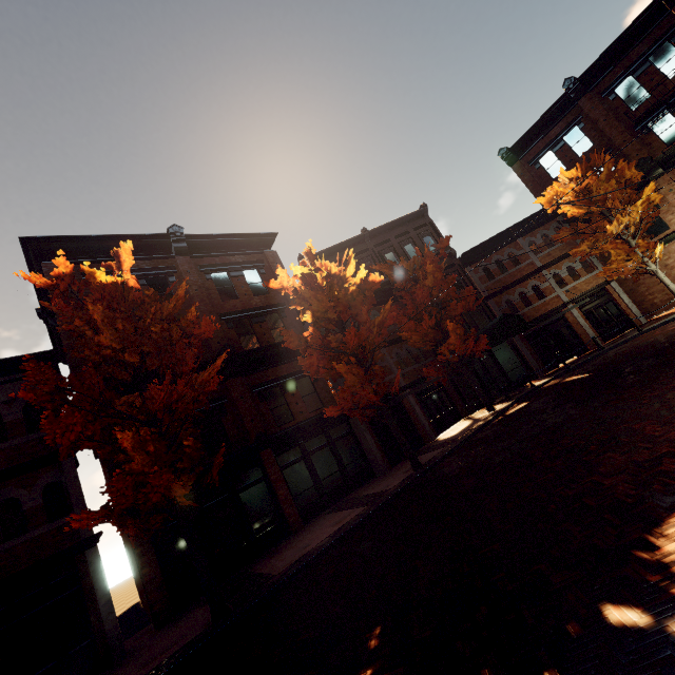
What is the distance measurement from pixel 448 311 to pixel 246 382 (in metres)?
11.4

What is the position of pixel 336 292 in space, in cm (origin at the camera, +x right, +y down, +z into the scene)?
(-2, -185, 1396)

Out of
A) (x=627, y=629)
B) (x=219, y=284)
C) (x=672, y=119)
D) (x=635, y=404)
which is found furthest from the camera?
(x=672, y=119)

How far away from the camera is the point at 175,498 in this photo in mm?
8234

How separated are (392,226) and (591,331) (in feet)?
48.4

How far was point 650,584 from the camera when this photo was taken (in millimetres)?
3422

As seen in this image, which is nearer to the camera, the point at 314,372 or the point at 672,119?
the point at 314,372

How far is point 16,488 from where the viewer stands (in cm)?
998

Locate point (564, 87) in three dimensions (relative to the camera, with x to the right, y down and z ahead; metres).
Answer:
(14.53, -16.02, 21.58)

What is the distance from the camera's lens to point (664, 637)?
2.87 metres

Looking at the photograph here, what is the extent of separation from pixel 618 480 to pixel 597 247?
65.0 feet

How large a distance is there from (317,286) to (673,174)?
22.2 meters

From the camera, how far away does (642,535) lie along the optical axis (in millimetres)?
4117

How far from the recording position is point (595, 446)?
7.33m

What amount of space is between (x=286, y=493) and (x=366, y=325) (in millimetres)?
7701

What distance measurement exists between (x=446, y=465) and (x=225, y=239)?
51.6 ft

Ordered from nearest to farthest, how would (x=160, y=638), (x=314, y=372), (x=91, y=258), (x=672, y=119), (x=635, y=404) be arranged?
(x=635, y=404), (x=160, y=638), (x=314, y=372), (x=91, y=258), (x=672, y=119)

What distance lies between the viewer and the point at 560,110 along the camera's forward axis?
22.6 m

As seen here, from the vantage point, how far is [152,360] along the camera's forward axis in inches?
377

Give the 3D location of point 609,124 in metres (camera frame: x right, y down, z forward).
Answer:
(16.80, -13.14, 20.88)

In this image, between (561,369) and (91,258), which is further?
(561,369)

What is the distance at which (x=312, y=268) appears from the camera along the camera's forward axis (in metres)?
13.9

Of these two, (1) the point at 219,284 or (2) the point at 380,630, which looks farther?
(1) the point at 219,284
